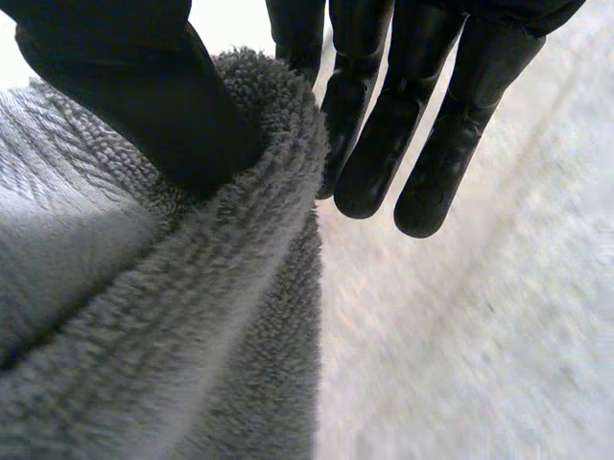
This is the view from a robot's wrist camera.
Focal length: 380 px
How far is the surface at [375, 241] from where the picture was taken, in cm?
74.9 cm.

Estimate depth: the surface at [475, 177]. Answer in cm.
69.1 cm.

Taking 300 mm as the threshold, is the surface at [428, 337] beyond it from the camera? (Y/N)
Y.

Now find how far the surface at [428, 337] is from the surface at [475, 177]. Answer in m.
0.302 m.

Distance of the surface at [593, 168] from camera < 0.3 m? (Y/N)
N.

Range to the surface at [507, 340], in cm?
59.1 cm.

